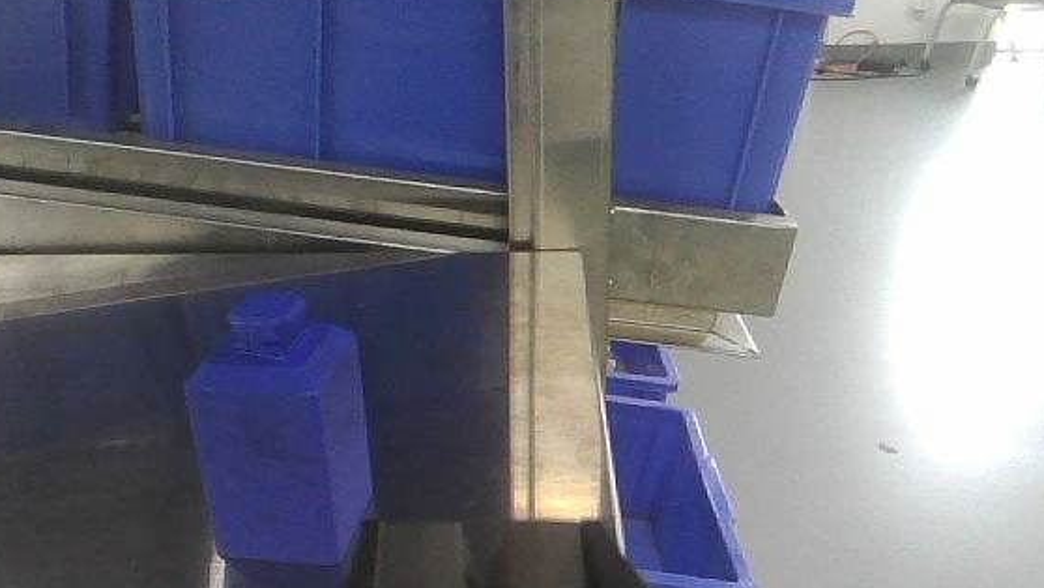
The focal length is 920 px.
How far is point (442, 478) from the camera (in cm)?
36.4
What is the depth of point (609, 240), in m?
0.58
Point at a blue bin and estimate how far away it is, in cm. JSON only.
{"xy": [678, 521], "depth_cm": 115.9}
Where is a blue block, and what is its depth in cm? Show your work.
Location: (279, 420)
Opposite edges: (265, 293), (291, 560)
Size in the image = sqrt((291 - 265)^2 + (560 - 293)^2) = 268 px
Real size: about 9.3 cm
Depth = focal length * real size / size in the image = 920 * 9.3 / 268 = 31.9 cm
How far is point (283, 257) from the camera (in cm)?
59.0
